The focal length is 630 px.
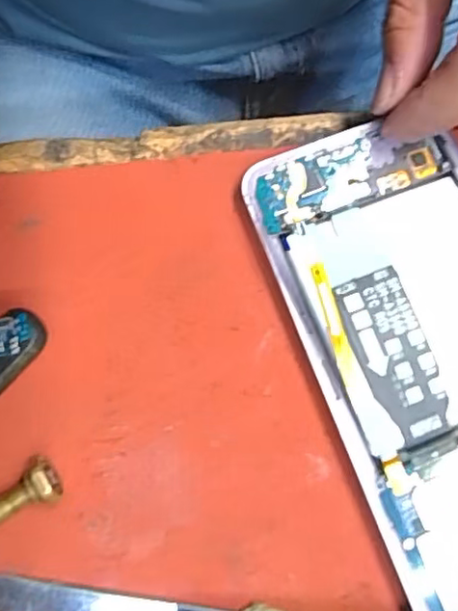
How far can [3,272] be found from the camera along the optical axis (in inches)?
8.40

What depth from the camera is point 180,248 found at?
0.216 meters

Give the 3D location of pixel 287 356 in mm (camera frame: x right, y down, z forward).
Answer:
(20, 15, 212)

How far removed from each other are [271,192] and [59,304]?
0.081 meters

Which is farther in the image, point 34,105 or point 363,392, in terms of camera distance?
point 34,105

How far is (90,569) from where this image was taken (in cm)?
19.9

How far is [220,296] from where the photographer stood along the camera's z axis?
21.4 cm

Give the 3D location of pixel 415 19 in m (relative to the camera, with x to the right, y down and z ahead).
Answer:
(0.060, -0.093, 0.193)

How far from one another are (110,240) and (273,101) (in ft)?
0.761

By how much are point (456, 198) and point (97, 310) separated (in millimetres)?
129

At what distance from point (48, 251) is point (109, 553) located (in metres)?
0.098

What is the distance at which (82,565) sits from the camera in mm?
200

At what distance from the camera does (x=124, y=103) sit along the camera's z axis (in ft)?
1.246

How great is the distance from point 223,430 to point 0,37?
29.0 cm

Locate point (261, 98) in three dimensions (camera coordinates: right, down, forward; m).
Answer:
(0.022, -0.139, 0.404)

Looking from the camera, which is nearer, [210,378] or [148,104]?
[210,378]

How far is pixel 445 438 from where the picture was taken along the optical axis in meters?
0.201

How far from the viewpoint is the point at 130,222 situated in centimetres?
21.9

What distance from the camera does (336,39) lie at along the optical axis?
0.381 m

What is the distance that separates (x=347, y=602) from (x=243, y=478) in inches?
1.83
